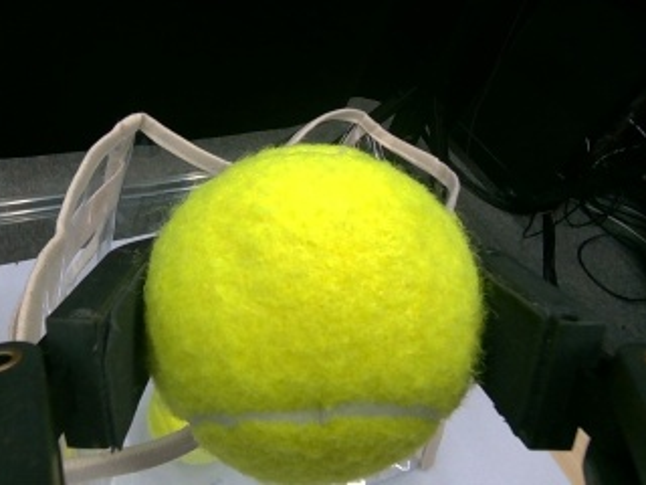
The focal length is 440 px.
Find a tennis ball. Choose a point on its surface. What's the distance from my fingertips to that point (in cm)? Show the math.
Where the fingertips would meet: at (300, 267), depth ≈ 11.2 cm
Tennis ball: at (315, 302), depth ≈ 6.6 cm
Ahead = object depth - fingertip depth = 6.6 - 11.2 = -4.6 cm
Right of the fingertips ≈ -0.1 cm
Down from the fingertips ≈ 0.3 cm
Distance = sqrt(ahead^2 + right^2 + down^2) = sqrt((-4.6)^2 + (-0.1)^2 + 0.3^2) = 4.6 cm
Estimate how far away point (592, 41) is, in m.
1.161
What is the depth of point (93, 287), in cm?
7.7
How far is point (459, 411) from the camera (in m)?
0.367
